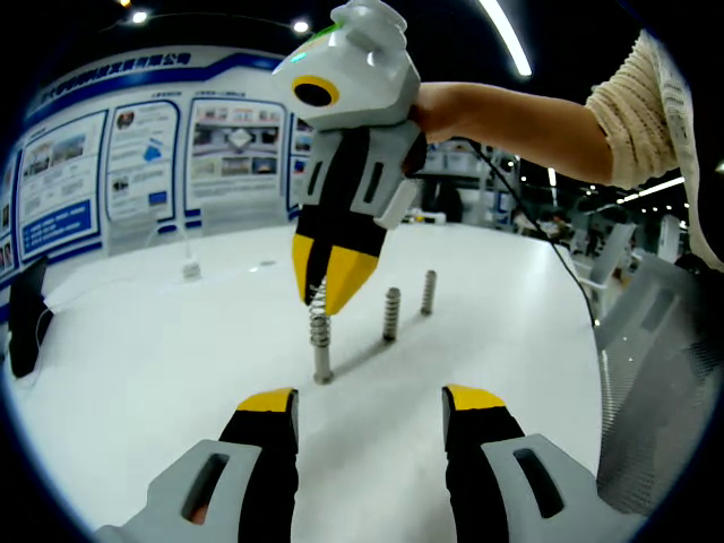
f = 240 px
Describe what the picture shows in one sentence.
A fisheye view from a gripper shows a person holding another yellow-tipped gripper around a spring on a metal pin, with two more spring-covered pins standing behind it on a white table.

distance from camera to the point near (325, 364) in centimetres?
17.5 cm

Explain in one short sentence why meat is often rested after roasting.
Resting helps the meat hold on to its juices when it is cut.

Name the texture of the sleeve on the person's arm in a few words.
chunky, cream-coloured knit

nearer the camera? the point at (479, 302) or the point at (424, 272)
The point at (479, 302)

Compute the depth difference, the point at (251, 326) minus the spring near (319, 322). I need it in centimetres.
9.4 cm

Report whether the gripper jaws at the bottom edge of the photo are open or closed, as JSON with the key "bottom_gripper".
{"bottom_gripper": "open"}

